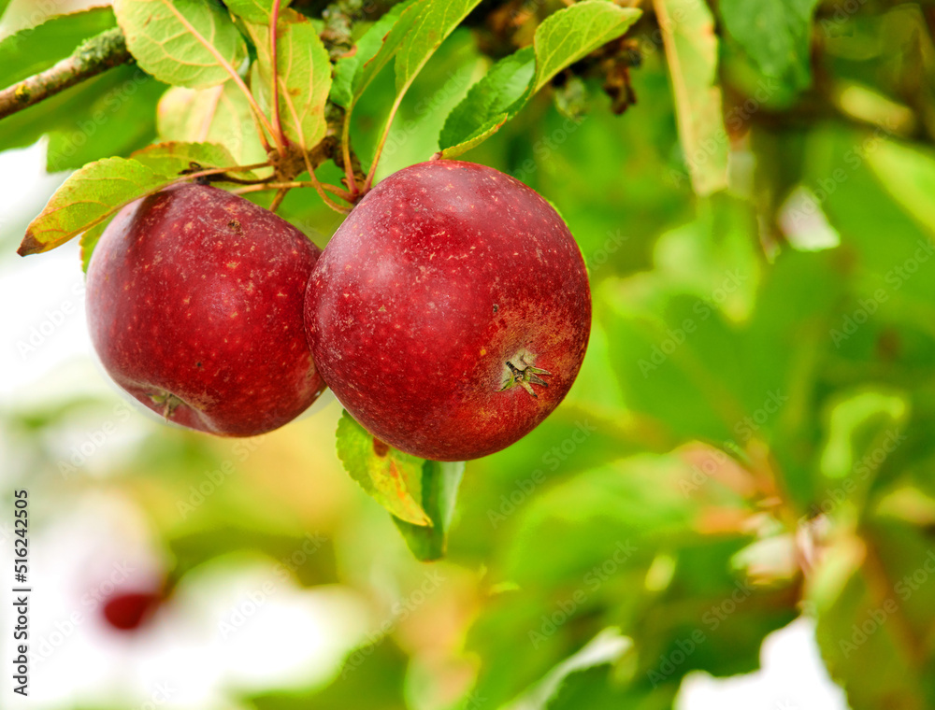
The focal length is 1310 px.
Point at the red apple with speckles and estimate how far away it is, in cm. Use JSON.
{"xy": [451, 309], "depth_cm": 29.6}
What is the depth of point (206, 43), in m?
0.347
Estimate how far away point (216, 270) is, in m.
0.320
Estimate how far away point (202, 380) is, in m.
0.323
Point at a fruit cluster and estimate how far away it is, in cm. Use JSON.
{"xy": [349, 314], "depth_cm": 30.0}
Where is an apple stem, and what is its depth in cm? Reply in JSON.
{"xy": [290, 187], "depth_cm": 34.8}
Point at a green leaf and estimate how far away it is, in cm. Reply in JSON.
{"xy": [90, 201], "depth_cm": 31.3}
